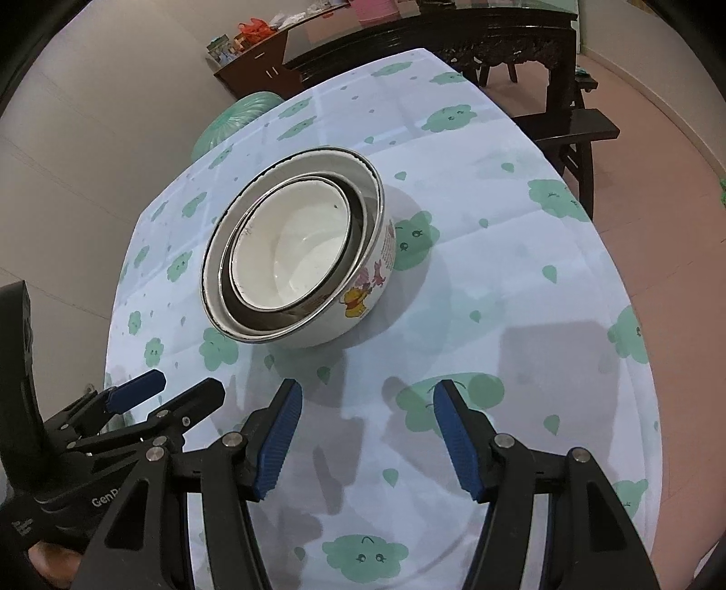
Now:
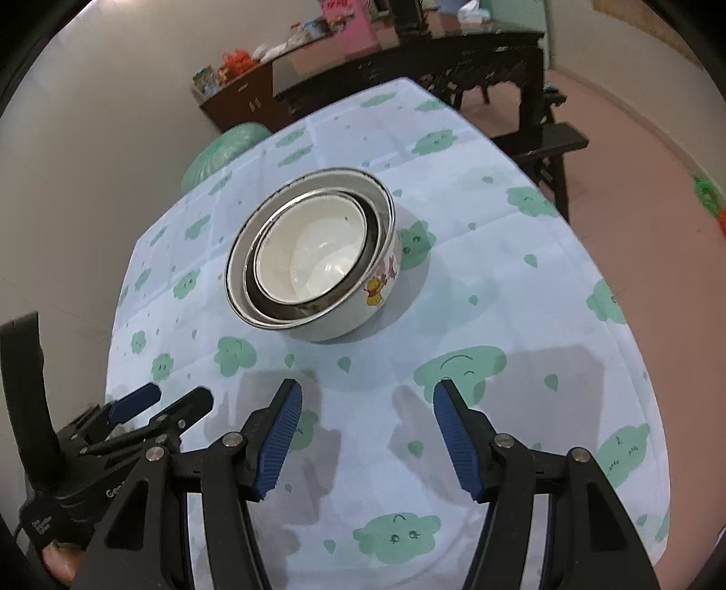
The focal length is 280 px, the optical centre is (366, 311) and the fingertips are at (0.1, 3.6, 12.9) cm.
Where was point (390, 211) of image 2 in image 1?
[379, 204]
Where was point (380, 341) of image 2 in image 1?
[363, 355]
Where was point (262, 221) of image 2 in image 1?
[243, 208]
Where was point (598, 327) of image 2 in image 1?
[616, 365]
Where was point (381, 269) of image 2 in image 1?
[363, 278]
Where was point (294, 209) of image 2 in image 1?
[276, 195]
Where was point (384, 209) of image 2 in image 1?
[372, 201]
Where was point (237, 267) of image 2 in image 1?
[214, 261]
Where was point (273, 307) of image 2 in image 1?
[246, 311]
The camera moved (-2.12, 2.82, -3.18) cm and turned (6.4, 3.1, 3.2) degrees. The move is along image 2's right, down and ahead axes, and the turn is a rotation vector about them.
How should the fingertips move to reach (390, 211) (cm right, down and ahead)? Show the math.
Same point in image 1: (379, 204)
Lens distortion: small
Corrected for the turn = (379, 204) rotated by (-6.4, -3.1, -3.2) degrees = (359, 238)
Shift in x = 359 - 390 = -31 px
Pixels from centre = 359 - 366 = -7 px
Depth = (focal length * move right - pixels from centre * move ahead) / shift = (280 * (-2.12) - (-7) * (-3.18)) / (-31) = (-593.6 - 22.26) / (-31) = -615.86 / (-31) = 19.9 cm
Right of the camera ~ 1.8 cm
Down from the camera ~ -7.4 cm
From the fingertips = (right, down, depth) - fingertips = (1.8, -7.4, 19.9) - (0.1, 3.6, 12.9) = (1.7, -11.0, 7.0) cm
Between the fingers? no
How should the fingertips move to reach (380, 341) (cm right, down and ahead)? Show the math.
Same point in image 1: (363, 355)
Lens distortion: small
Corrected for the turn = (363, 355) rotated by (-6.4, -3.1, -3.2) degrees = (351, 388)
Shift in y = 388 - 341 = 47 px
Pixels from centre = 388 - 311 = 77 px
Depth = (focal length * move down - pixels from centre * move ahead) / shift = (280 * 2.82 - 77 * (-3.18)) / 47 = (789.6 - (-244.86)) / 47 = 1034.46 / 47 = 22.0 cm
Right of the camera = (x - centre x) * depth / focal length = (380 - 366) * 22.0 / 280 = 1.1 cm
Down from the camera = (y - centre y) * depth / focal length = (341 - 311) * 22.0 / 280 = 2.4 cm
From the fingertips = (right, down, depth) - fingertips = (1.1, 2.4, 22.0) - (0.1, 3.6, 12.9) = (1.0, -1.2, 9.1) cm
Between the fingers? no
